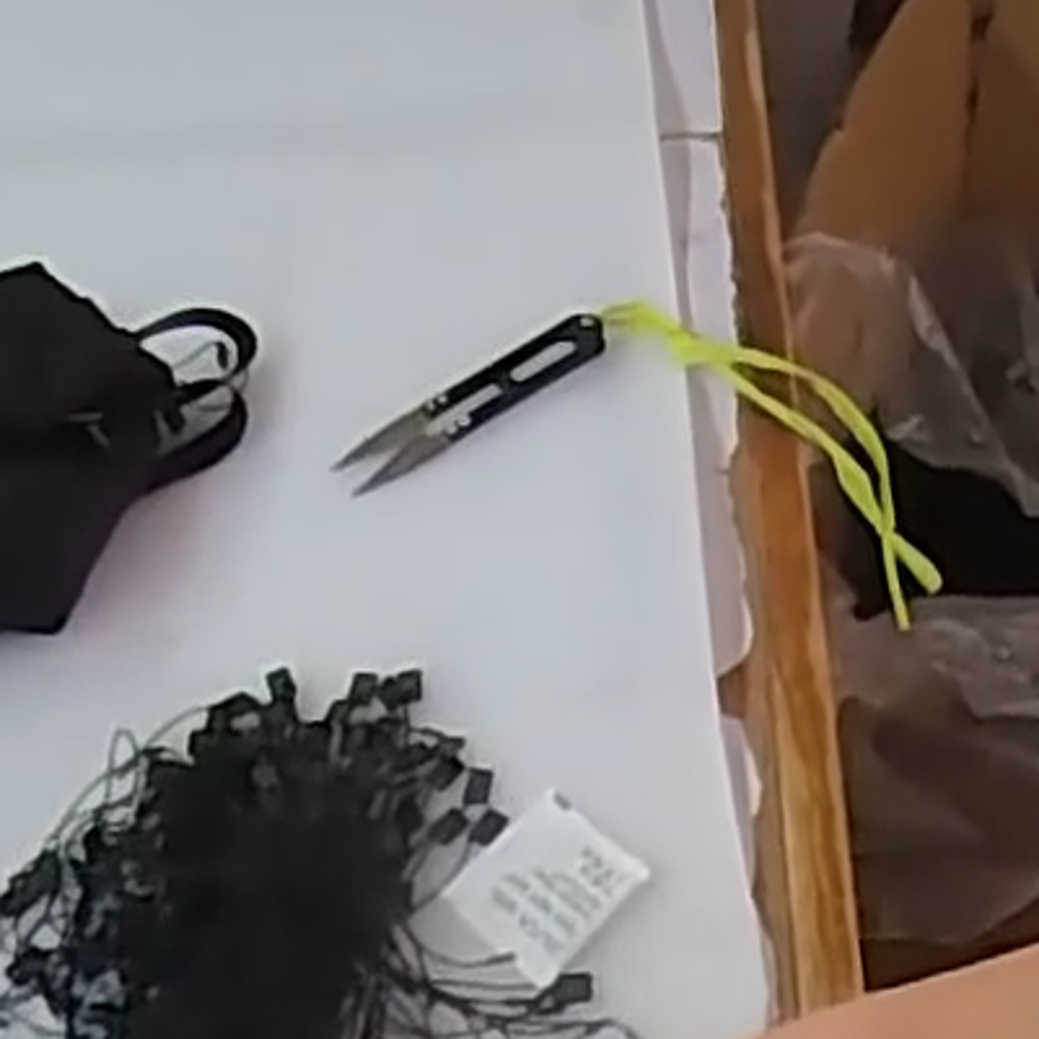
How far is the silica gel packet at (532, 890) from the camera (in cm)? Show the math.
Edge pixels: (596, 827), (488, 948)
True span ~ 4.3 cm
Span in pixels = sqrt((596 - 488)**2 + (948 - 827)**2) = 162 px
Focal length ~ 1700 px
Depth = focal length * true span / span in pixels = 1700 * 4.3 / 162 = 45.1 cm
